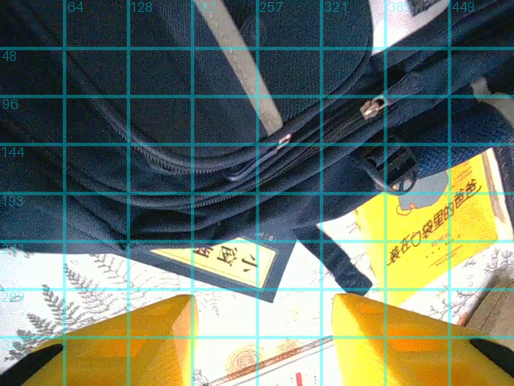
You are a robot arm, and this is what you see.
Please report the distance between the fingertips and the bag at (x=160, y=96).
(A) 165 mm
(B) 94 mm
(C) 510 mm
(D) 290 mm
B
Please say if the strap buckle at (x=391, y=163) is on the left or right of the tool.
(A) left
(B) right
B
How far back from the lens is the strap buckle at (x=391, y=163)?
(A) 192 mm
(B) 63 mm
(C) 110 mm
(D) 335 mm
A
